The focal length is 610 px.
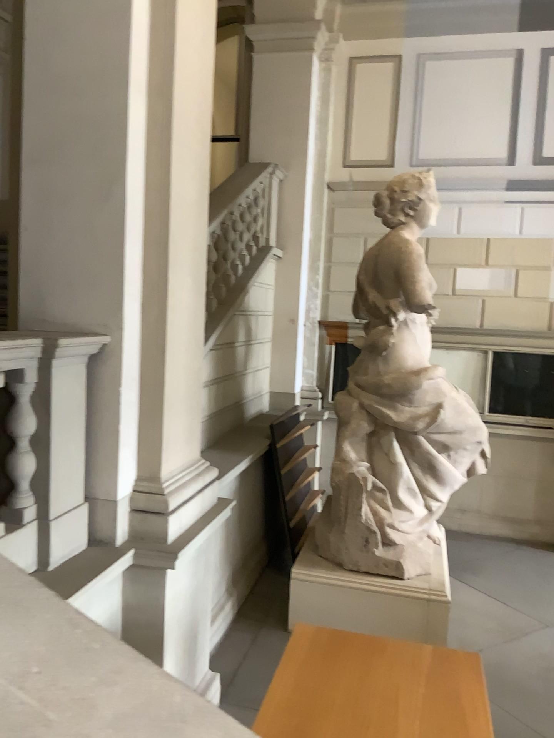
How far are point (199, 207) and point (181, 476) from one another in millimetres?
1441

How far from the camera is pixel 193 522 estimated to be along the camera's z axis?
3381 mm

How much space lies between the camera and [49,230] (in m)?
2.97

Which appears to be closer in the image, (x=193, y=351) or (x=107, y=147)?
(x=107, y=147)

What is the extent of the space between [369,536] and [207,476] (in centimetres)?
154

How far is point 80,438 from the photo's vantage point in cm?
286

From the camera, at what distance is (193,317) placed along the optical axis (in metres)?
3.16

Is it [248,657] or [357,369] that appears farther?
[357,369]

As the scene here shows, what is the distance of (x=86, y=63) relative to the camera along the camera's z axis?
2861mm

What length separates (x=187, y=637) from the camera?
141 inches

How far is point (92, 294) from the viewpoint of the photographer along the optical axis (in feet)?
9.64

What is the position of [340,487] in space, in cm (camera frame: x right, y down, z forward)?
(51, 100, 488)

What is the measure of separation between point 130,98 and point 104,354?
1.21 m

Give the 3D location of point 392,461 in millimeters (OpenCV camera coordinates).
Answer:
(917, 790, 4836)

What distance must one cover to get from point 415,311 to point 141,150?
259 centimetres

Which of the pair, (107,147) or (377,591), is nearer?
(107,147)

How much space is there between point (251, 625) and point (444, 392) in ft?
7.77

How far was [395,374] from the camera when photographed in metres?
4.79

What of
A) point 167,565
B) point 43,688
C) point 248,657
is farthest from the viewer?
point 248,657

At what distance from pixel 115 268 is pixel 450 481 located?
10.6ft

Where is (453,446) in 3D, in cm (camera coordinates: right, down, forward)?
(139, 67, 481)

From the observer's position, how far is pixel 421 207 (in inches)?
194

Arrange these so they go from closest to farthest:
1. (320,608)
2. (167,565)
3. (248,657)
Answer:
(167,565) → (248,657) → (320,608)
